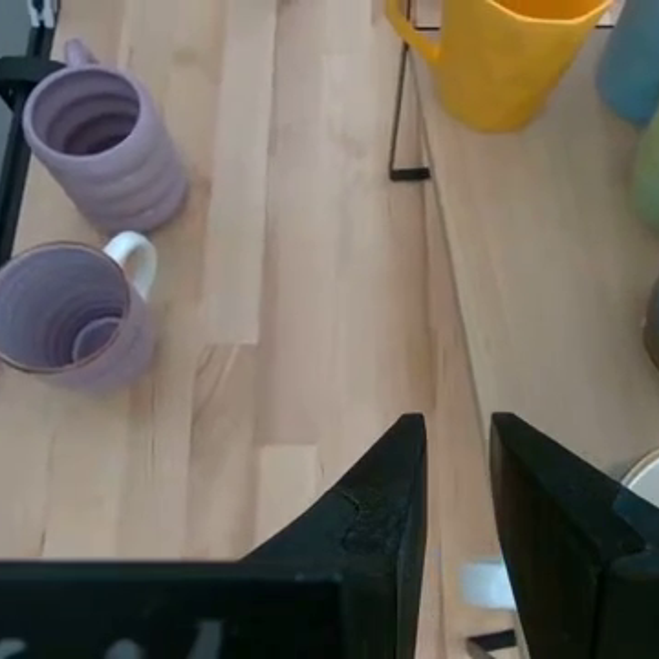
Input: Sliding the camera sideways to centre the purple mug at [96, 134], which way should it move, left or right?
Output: left
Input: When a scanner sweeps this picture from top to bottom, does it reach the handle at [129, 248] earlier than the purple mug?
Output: no
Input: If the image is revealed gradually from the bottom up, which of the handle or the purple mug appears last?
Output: the purple mug
